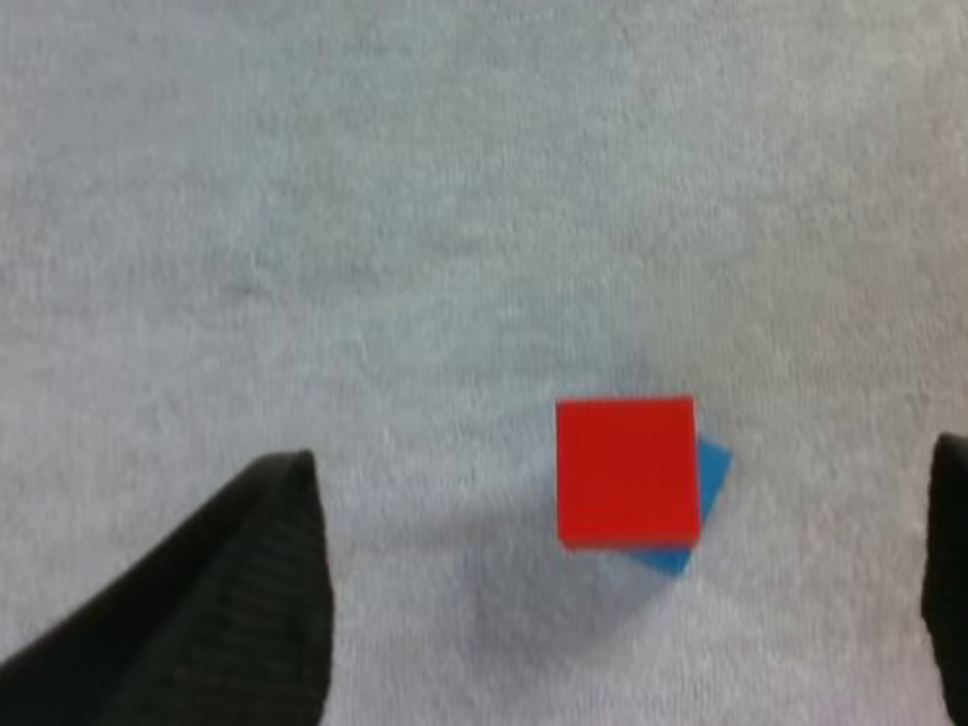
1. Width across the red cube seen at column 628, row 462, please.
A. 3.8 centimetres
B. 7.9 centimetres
A
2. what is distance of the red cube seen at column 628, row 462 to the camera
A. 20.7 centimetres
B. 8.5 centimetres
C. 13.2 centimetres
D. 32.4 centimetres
D
